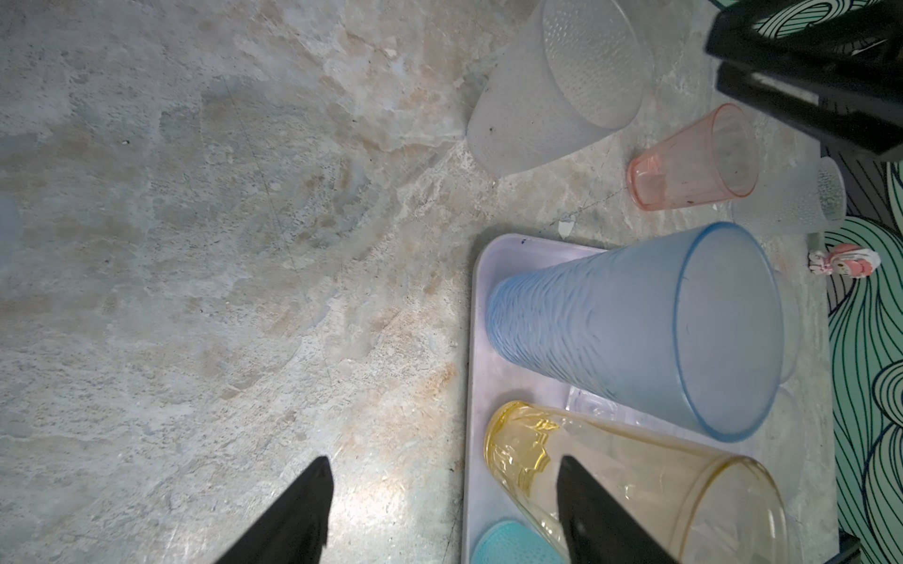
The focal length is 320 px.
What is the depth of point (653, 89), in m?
0.351
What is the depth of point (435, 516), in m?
0.223
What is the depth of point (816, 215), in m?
0.331
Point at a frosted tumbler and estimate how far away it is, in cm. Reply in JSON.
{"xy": [653, 324], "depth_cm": 11.8}
